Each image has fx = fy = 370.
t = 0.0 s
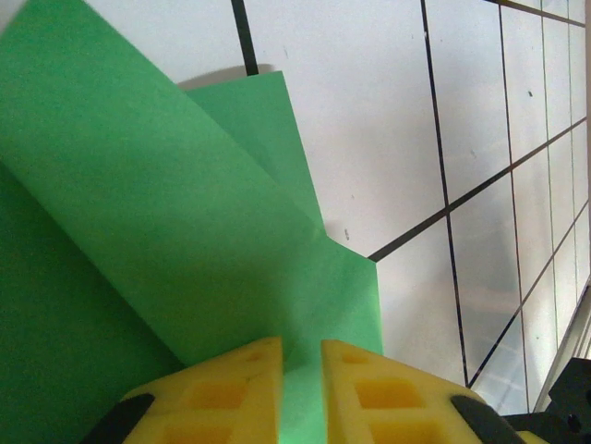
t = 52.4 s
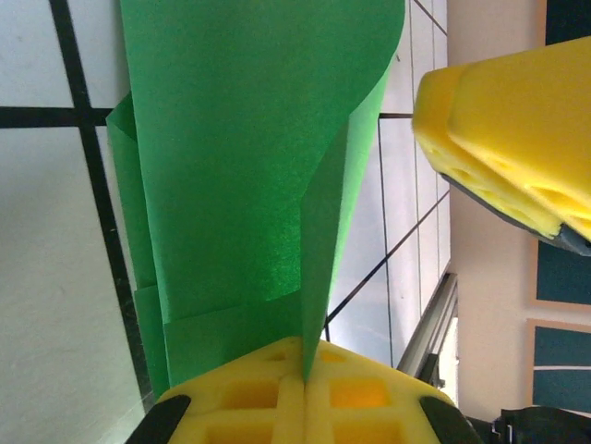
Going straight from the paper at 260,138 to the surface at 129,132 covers 0.032 m.
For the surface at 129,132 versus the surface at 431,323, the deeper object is the surface at 431,323.
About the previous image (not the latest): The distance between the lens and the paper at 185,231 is 0.076 m.
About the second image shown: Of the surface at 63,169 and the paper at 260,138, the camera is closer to the surface at 63,169.
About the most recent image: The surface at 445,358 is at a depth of 0.516 m.
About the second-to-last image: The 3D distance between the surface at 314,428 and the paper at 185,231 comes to 0.068 m.
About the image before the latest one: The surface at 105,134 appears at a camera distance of 0.065 m.
